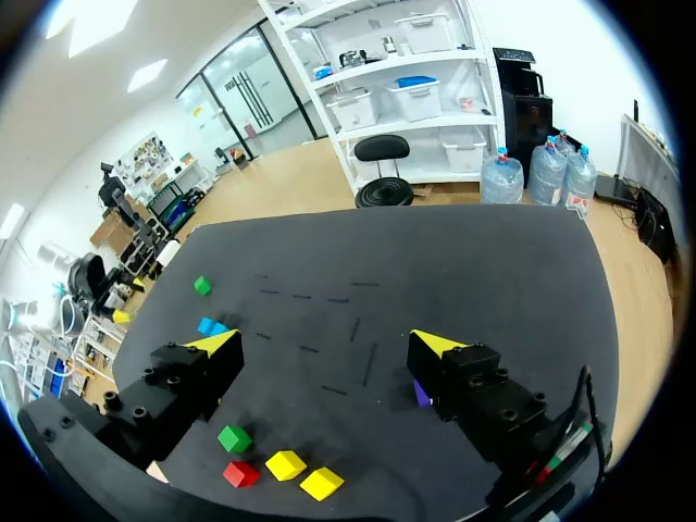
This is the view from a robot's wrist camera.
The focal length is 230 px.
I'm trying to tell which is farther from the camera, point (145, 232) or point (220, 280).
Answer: Point (145, 232)
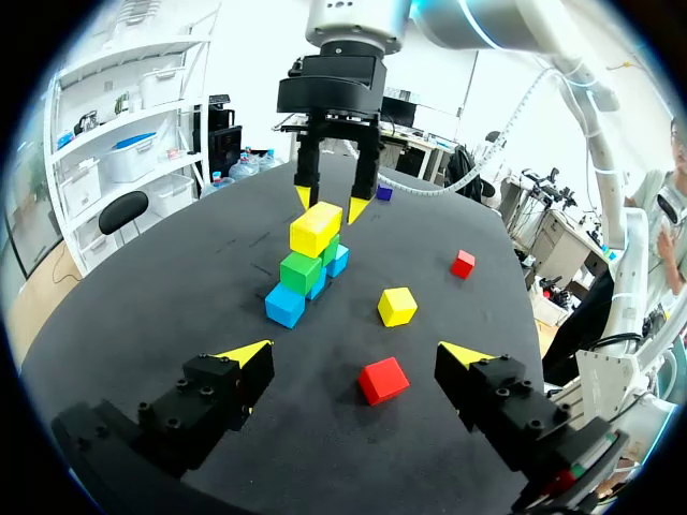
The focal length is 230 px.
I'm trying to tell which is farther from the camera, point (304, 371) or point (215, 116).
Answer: Point (215, 116)
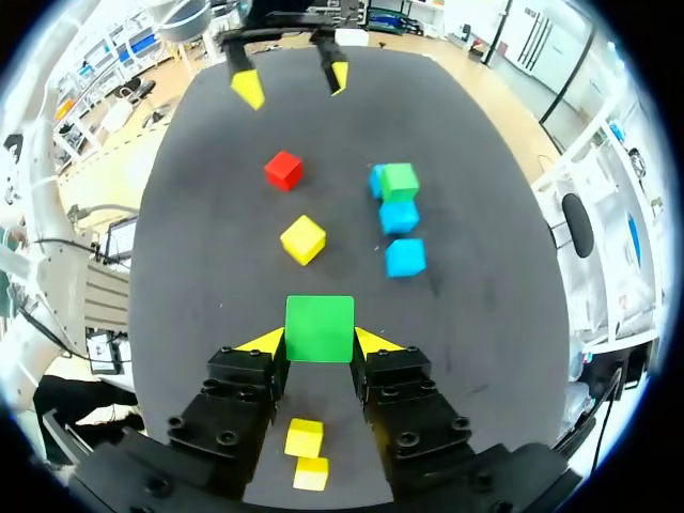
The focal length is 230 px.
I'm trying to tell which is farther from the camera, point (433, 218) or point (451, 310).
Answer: Point (433, 218)
